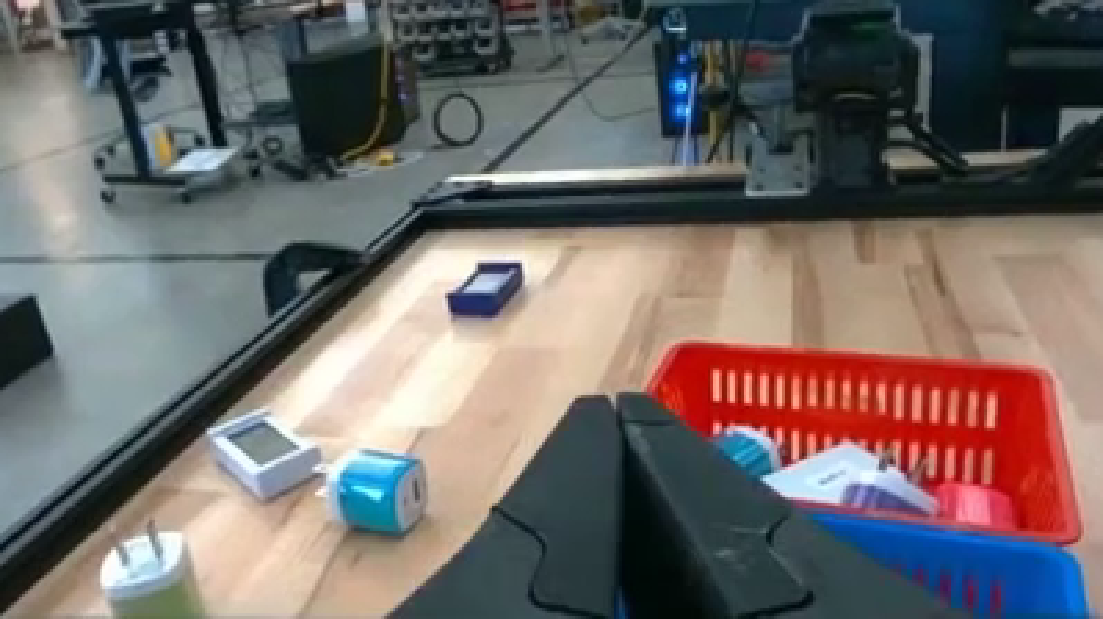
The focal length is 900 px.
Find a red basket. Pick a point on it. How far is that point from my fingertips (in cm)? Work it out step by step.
Where the fingertips would meet: pixel (616, 429), depth ≈ 11.0 cm
Red basket: pixel (963, 415), depth ≈ 36.5 cm
Forward = object depth - fingertip depth = 36.5 - 11.0 = 25.5 cm
Right of the fingertips ≈ 16.6 cm
Down from the fingertips ≈ 3.9 cm
Straight-line distance = √(forward² + right² + down²) = √(25.5² + 16.6² + 3.9²) = 30.7 cm
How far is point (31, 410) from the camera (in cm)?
242.1
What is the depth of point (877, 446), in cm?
37.7
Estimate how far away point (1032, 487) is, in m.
0.320
